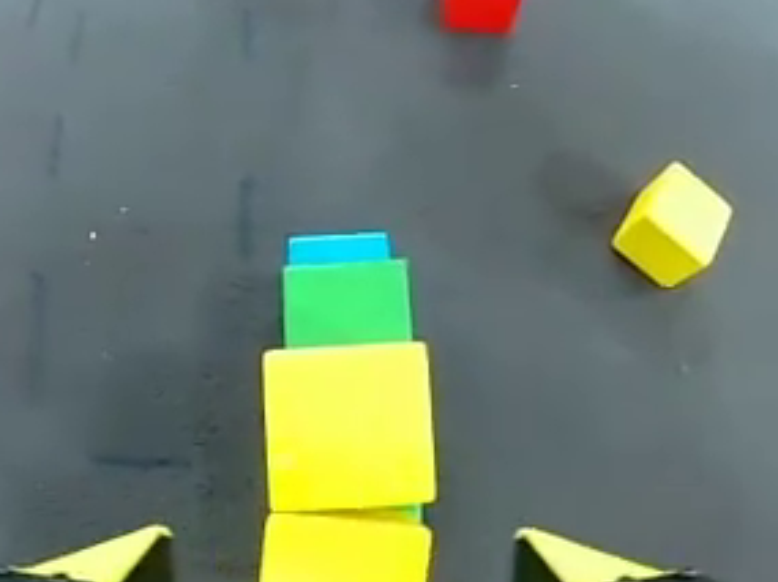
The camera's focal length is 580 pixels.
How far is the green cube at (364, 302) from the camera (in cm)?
14.1
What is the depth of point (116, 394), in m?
0.195
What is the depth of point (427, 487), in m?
0.104
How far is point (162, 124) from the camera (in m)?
0.219
